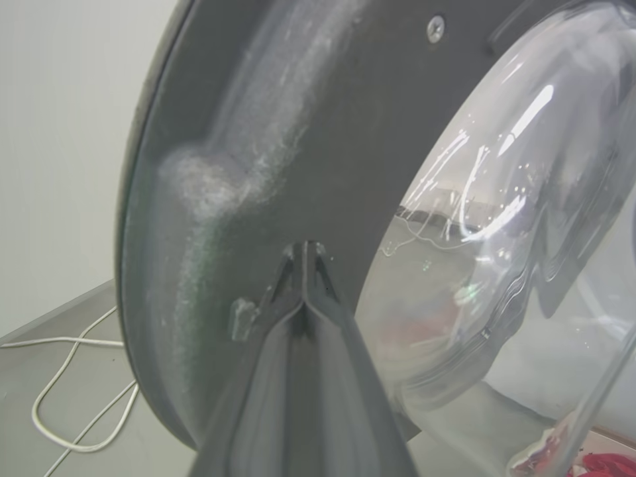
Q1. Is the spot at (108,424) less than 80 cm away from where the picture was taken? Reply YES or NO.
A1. YES

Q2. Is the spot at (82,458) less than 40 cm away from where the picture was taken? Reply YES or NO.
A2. NO

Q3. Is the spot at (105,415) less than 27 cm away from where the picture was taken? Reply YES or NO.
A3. NO

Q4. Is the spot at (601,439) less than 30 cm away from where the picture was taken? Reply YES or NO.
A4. NO

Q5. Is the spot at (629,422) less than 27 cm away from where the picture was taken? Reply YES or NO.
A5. NO

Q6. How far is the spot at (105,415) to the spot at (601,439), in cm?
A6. 83.2 cm

